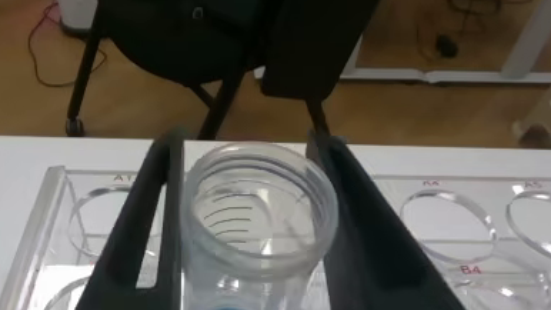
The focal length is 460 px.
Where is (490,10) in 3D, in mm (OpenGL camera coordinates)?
(930, 633, -2184)

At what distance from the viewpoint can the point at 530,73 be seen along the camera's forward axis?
1773mm

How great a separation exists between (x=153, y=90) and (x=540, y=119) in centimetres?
115.8

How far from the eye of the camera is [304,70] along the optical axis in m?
0.822

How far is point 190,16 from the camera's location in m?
0.710

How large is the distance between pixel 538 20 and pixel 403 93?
1.450 ft

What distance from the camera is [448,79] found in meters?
1.685

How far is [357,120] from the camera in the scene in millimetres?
1496

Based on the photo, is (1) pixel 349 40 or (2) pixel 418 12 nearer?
(1) pixel 349 40

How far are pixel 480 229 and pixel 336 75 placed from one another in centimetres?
66.4

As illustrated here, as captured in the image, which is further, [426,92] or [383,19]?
[383,19]

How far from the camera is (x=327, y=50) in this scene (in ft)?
2.721

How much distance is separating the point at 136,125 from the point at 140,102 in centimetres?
11.2

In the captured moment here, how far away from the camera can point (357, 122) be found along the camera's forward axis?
4.907 feet

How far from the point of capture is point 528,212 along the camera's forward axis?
26.5cm

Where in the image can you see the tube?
(251, 229)

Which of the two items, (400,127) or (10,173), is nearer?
(10,173)

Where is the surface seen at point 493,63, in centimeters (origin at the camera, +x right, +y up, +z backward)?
(79.6, 33.8, -184.4)
